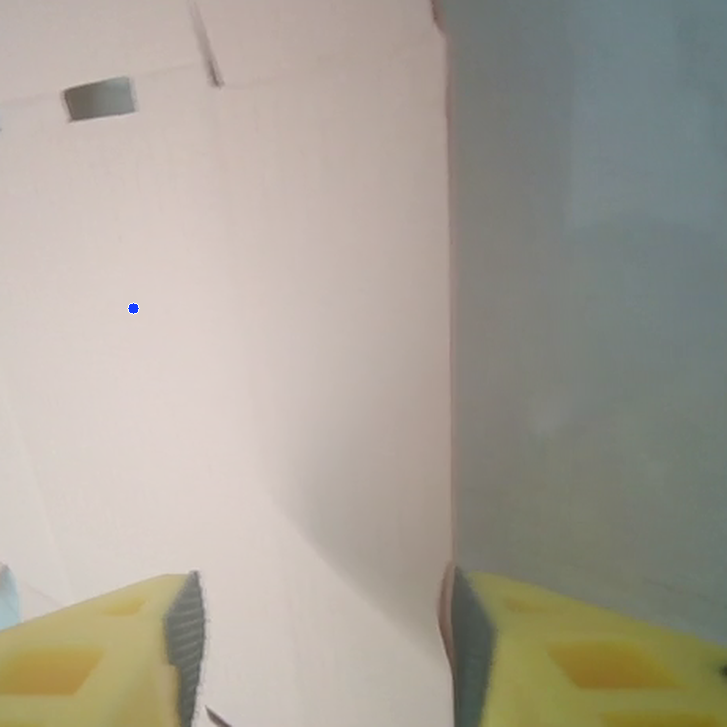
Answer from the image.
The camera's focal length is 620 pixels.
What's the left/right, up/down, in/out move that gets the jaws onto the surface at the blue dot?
left by 1.5 inches; up by 1.2 inches; forward by 1.9 inches

